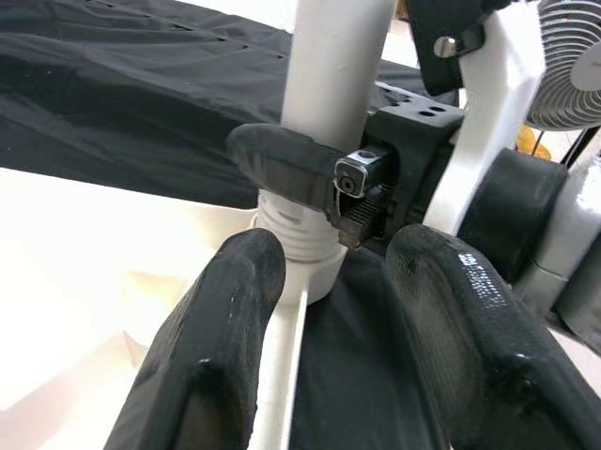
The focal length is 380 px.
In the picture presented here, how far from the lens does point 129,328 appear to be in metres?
0.168

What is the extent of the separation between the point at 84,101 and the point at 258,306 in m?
0.304

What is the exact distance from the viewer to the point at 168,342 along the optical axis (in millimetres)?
61

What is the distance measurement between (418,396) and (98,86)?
32.3cm

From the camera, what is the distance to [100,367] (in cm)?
16.2

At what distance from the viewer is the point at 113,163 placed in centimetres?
26.9

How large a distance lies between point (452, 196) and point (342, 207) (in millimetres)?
41

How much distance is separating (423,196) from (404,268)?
1.53 inches

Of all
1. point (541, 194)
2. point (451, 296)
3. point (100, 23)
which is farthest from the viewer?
point (100, 23)

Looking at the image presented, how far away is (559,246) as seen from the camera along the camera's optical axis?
107 mm

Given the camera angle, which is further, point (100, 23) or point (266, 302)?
point (100, 23)

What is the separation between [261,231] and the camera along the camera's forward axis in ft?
0.342

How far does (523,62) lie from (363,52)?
0.193 ft

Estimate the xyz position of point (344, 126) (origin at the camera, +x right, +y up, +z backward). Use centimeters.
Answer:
(1.4, 3.9, -15.2)

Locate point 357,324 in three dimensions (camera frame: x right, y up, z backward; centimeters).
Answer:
(2.8, -5.7, -21.3)

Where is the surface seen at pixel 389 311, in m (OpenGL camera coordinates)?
(0.048, -0.052, -0.224)

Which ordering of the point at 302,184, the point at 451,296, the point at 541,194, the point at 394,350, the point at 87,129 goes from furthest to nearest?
the point at 87,129, the point at 394,350, the point at 302,184, the point at 541,194, the point at 451,296

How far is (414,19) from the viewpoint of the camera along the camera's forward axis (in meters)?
0.102

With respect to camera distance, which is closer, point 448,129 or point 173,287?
point 448,129

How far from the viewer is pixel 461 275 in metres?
0.068

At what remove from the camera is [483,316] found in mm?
60

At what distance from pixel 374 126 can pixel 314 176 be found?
0.028 meters

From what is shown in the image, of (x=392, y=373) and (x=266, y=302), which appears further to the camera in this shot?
(x=392, y=373)
